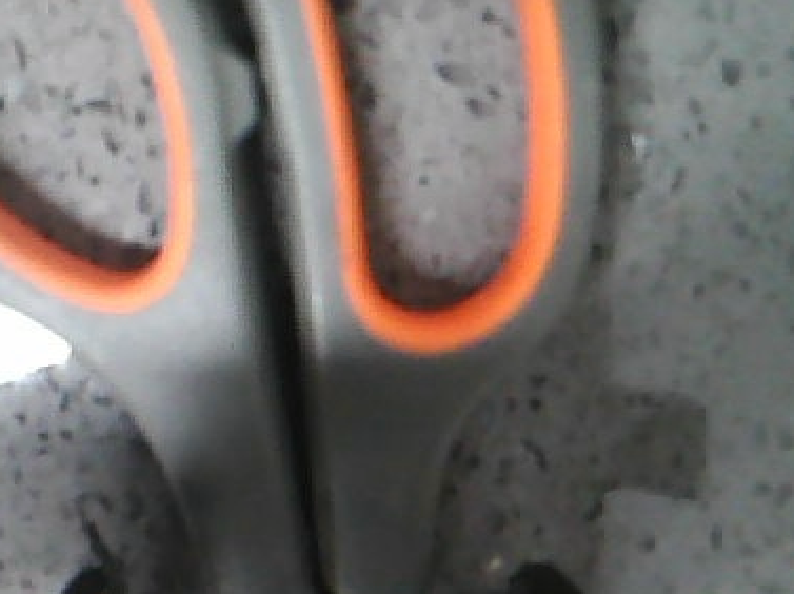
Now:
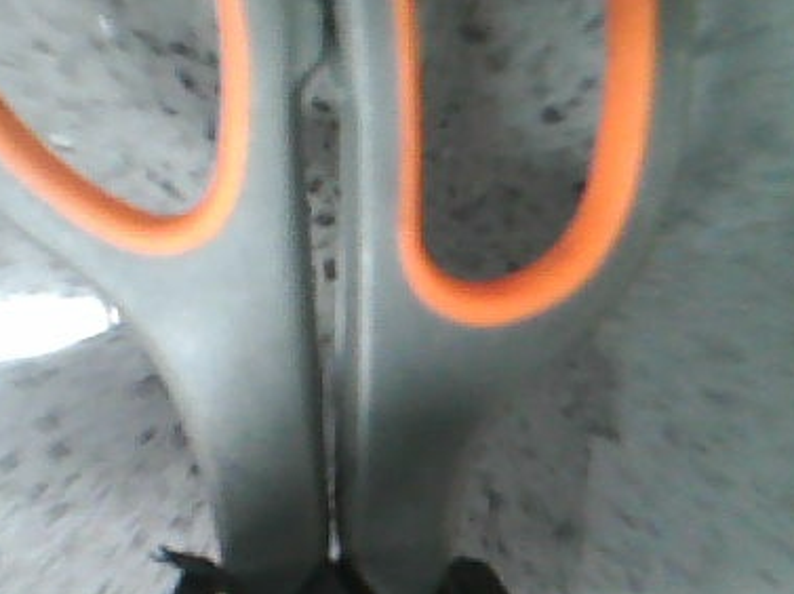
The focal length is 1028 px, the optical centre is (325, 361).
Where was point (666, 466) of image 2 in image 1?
[720, 576]
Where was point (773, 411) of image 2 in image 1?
out of view
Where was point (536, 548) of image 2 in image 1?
out of view
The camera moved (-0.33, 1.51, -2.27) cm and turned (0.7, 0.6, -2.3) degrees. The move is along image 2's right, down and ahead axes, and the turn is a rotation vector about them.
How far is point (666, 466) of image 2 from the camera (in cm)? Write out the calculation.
Same point in image 1: (720, 576)
Lens distortion: small
With the camera's turn undone = (720, 576) rotated by (-0.7, -0.6, 2.3) degrees = (700, 604)
Disparity in y = 604 − 466 = 138 px
Pixels from centre = 604 − 361 = 243 px
Depth = (focal length × move down − pixels from centre × move ahead) ÷ disparity = (1028 × 1.51 − 243 × (-2.27)) ÷ 138 = (1552.28 − (-551.61)) ÷ 138 = 2103.89 ÷ 138 = 15.2 cm
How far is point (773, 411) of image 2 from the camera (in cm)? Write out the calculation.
Same point in image 1: out of view, so can't triangulate
Estimated depth ≈ 15.3 cm
